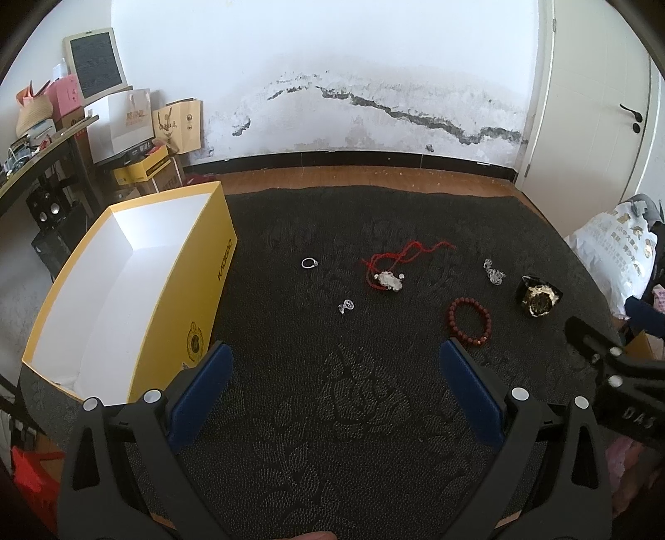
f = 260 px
[request] I need to know which is nearer the camera, the point at (210,87) or the yellow box at pixel (125,291). Return JSON.
[reply] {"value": "yellow box at pixel (125,291)"}
[request] How far is the point at (141,109) from me, looking through this camera? I need it in centimeters. No need to be exact. Return JSON.
[reply] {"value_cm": 91}
[request] Give me the range from the camera to the point at (534,140). I need it in centimeters. No need to be exact. Return JSON.
[reply] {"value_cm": 118}
